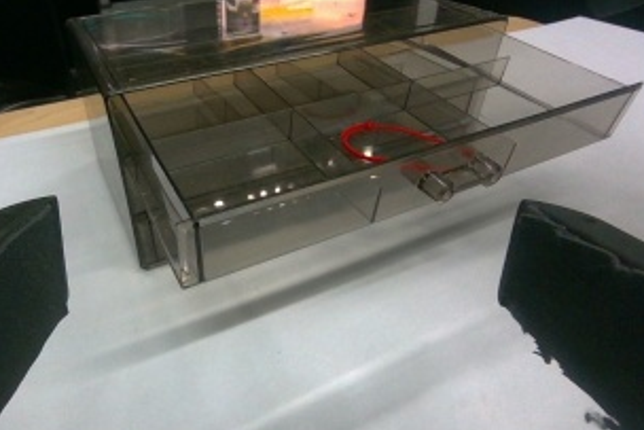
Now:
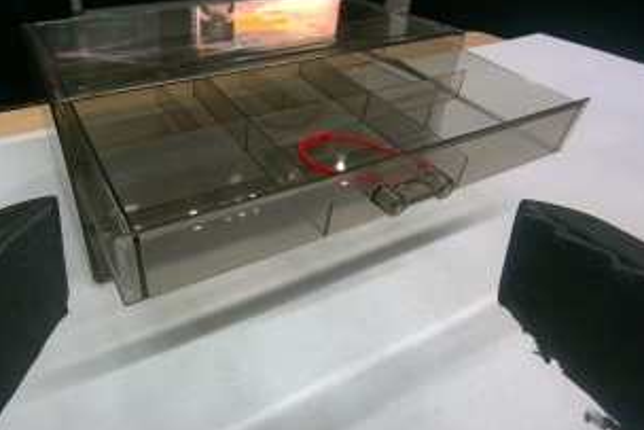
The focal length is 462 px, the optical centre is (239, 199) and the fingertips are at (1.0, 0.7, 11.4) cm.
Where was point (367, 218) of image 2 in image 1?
[414, 205]
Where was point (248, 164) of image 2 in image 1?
[292, 153]
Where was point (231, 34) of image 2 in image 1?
[258, 25]
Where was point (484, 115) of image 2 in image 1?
[529, 102]
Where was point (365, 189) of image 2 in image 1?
[412, 177]
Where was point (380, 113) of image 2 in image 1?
[422, 101]
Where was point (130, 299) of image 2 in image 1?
[188, 282]
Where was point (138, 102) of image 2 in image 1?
[178, 94]
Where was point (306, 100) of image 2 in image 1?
[344, 90]
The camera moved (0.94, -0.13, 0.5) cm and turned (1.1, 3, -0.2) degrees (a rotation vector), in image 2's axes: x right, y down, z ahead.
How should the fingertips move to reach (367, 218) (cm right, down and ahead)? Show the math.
Same point in image 1: (414, 205)
Lens distortion: small
Corrected for the turn = (414, 205) rotated by (-1.1, -3, 0.2) degrees = (387, 214)
Shift in x = 387 − 367 = 20 px
Pixels from centre = 387 − 239 = 148 px
Depth = (focal length × move right − pixels from centre × move ahead) / shift = (462 × 0.94 − 148 × 0.5) / 20 = (434.28 − 74) / 20 = 360.28 / 20 = 18.0 cm
Right of the camera = (x − centre x) × depth / focal length = (367 − 239) × 18.0 / 462 = 5.0 cm
Down from the camera = (y − centre y) × depth / focal length = (218 − 199) × 18.0 / 462 = 0.7 cm
Offset = (right, down, depth) − fingertips = (5.0, 0.7, 18.0) − (1.0, 0.7, 11.4) = (4.0, 0.0, 6.6) cm
Between the fingers? no
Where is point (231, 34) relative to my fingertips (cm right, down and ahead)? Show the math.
Same point in image 1: (258, 25)
Lens distortion: small
Corrected for the turn = (258, 25) rotated by (-1.1, -3, 0.2) degrees = (234, 35)
Shift in x = 234 − 231 = 3 px, too small to triangulate
Depth by eye ≈ 29.1 cm
Right of the camera = (x − centre x) × depth / focal length = (231 − 239) × 29.1 / 462 = -0.5 cm
Down from the camera = (y − centre y) × depth / focal length = (34 − 199) × 29.1 / 462 = -10.4 cm
Offset = (right, down, depth) − fingertips = (-0.5, -10.4, 29.1) − (1.0, 0.7, 11.4) = (-1.5, -11.1, 17.7) cm
Between the fingers? no
